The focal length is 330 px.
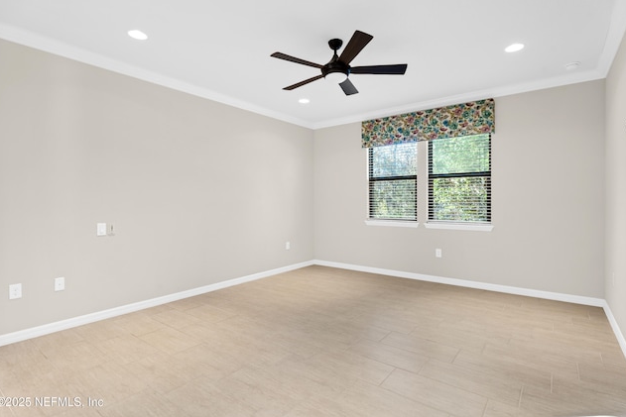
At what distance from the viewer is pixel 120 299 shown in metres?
3.48

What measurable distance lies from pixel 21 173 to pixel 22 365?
157 centimetres

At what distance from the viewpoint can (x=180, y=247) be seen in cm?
403

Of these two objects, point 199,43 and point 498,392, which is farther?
point 199,43

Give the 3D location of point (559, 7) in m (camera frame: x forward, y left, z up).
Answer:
(2.46, -1.85, 1.51)

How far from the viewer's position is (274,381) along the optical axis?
7.16 feet

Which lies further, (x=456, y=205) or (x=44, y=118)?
(x=456, y=205)

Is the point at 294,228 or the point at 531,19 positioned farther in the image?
the point at 294,228

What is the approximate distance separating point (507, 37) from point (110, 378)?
4167 mm

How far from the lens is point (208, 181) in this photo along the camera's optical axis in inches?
171

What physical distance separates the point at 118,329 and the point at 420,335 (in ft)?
9.21

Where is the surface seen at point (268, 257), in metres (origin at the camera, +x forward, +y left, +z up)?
(5.25, 0.72, -0.78)

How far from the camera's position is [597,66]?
3.51 metres

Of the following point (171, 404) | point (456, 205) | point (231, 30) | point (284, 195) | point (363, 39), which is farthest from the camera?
point (284, 195)

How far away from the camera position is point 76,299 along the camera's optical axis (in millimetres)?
3157

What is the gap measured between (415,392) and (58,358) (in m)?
2.64

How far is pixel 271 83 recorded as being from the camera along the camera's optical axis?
404cm

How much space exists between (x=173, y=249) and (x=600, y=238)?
4961mm

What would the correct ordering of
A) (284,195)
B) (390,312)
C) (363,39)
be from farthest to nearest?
(284,195) > (390,312) > (363,39)

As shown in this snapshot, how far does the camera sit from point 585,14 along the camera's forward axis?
2546mm

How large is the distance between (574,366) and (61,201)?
4482 mm

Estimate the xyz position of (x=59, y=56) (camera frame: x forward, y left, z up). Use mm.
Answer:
(3043, 2372, 1417)

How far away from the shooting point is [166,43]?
3.01 metres
